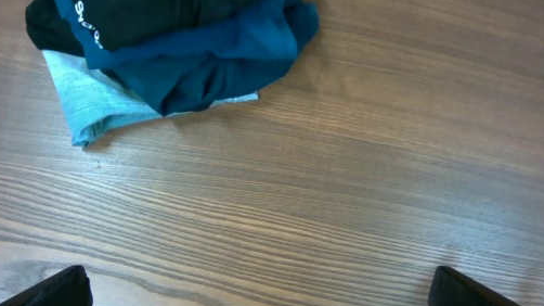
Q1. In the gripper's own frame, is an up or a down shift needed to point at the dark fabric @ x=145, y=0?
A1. It's up.

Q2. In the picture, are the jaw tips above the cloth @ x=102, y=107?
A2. No.

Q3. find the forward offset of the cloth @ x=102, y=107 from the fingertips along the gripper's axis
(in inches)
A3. The cloth @ x=102, y=107 is 12.2 inches ahead.

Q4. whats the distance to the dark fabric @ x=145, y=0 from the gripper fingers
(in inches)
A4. Something like 11.4 inches.

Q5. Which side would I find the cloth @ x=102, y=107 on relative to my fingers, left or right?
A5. Left!

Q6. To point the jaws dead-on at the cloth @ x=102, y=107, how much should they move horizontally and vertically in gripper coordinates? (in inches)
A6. Shift 7.2 inches left and 2.0 inches down.

